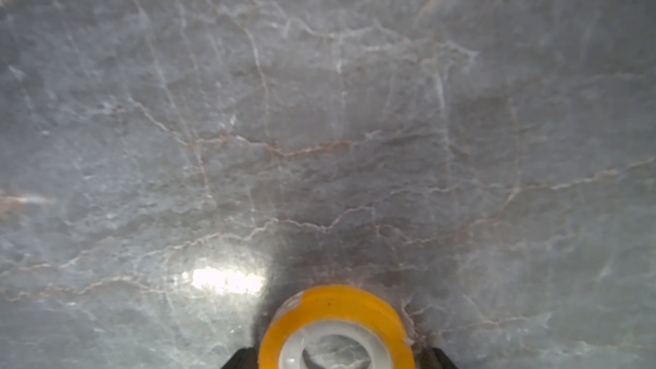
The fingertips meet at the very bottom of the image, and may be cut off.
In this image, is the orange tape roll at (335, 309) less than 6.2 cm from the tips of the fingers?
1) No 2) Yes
2

